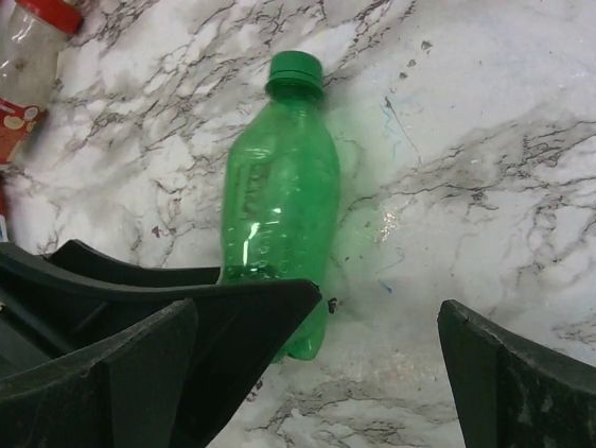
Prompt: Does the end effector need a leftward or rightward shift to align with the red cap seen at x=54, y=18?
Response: left

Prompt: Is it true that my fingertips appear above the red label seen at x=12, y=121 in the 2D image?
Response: no

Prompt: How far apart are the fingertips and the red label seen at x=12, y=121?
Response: around 32.4cm

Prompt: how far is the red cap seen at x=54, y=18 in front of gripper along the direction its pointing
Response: around 25.8cm

